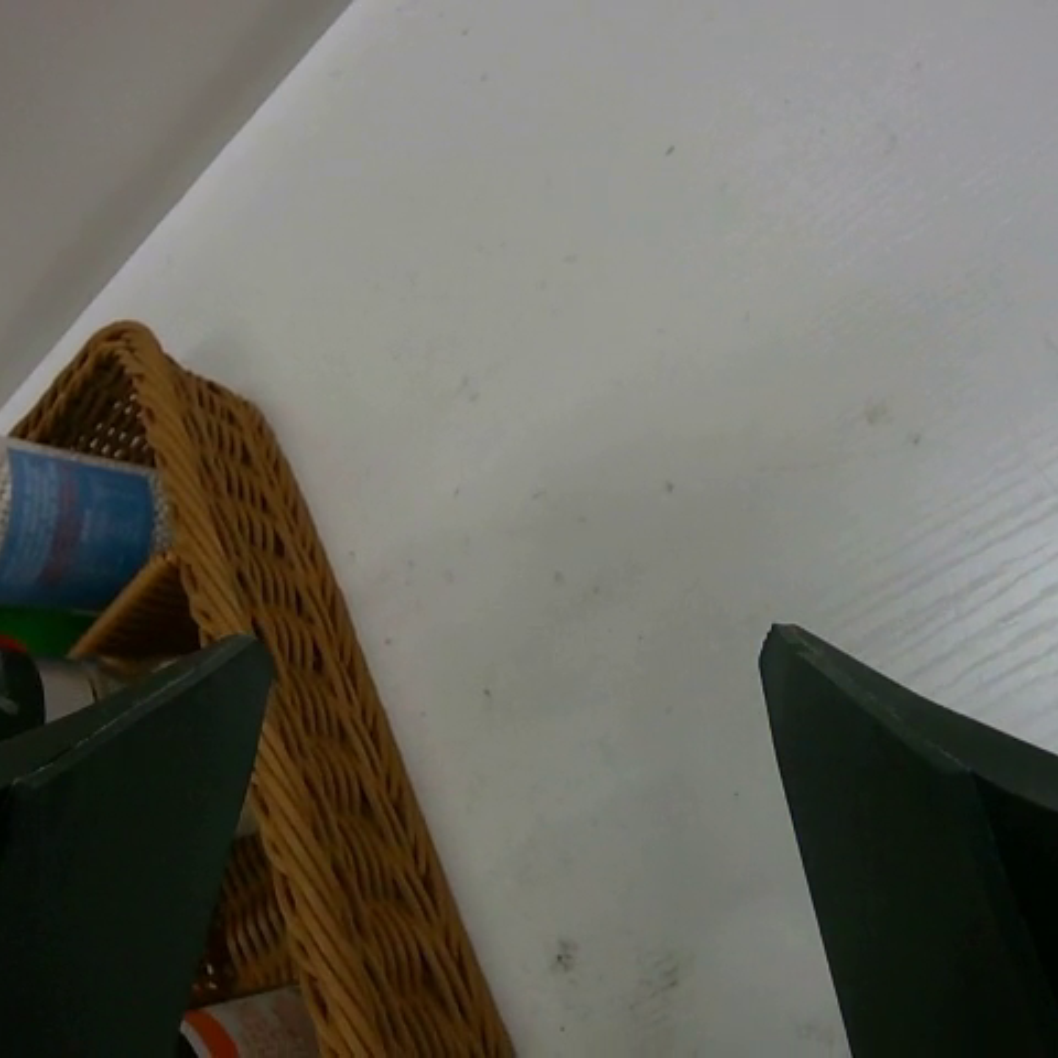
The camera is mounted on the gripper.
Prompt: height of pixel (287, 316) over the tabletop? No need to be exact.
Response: It's 0cm up.

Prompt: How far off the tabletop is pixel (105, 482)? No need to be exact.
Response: It's 7cm up.

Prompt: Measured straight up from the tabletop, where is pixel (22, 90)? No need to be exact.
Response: It's 8cm up.

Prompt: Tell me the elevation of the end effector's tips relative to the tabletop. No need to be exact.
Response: I'd estimate 10cm.

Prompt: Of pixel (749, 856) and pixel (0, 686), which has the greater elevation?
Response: Pixel (0, 686) is higher.

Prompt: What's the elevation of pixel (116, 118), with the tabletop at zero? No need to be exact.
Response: Its height is 3cm.

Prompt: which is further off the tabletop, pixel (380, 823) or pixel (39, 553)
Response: It's pixel (39, 553).

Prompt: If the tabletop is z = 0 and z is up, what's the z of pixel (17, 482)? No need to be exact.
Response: It's 10cm up.

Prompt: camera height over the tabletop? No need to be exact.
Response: It's 22cm up.

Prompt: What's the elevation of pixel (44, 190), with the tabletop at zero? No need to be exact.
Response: It's 4cm up.

